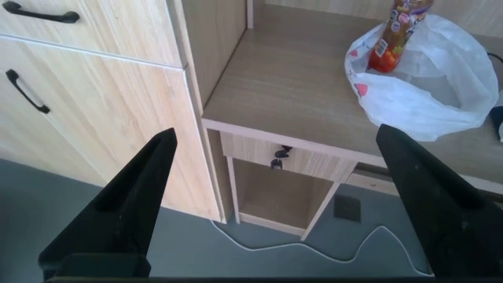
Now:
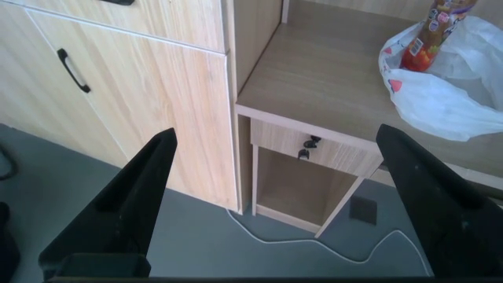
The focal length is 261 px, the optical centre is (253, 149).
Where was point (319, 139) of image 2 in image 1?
[290, 148]
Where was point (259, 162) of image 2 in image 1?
[236, 172]
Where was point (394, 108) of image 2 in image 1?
[363, 112]
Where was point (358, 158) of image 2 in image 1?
[332, 164]
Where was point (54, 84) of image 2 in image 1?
[10, 106]
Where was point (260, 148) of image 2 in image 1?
[234, 159]
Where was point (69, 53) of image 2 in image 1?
[20, 74]
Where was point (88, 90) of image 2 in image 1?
[47, 110]
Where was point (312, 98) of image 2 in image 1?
[280, 106]
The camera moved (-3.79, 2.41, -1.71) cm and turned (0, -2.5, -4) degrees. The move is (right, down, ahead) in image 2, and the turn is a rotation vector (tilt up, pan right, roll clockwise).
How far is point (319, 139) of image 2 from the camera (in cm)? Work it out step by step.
Match in image 1: (290, 148)
Lens distortion: small
Corrected for the turn = (290, 148) rotated by (0, 2.5, 4) degrees = (302, 151)
Disparity in x = 302 - 319 = -17 px
Pixels from centre = 302 - 253 = 49 px
Depth = (focal length * move right - pixels from centre * move ahead) / disparity = (261 * (-3.79) - 49 * (-1.71)) / (-17) = (-989.19 - (-83.79)) / (-17) = -905.4 / (-17) = 53.3 cm
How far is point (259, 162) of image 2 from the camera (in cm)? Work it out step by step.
Match in image 1: (236, 172)
Lens distortion: small
Corrected for the turn = (236, 172) rotated by (0, 2.5, 4) degrees = (246, 171)
Disparity in x = 246 - 259 = -13 px
Pixels from centre = 246 - 253 = -7 px
Depth = (focal length * move right - pixels from centre * move ahead) / disparity = (261 * (-3.79) - (-7) * (-1.71)) / (-13) = (-989.19 - 11.97) / (-13) = -1001.16 / (-13) = 77.0 cm
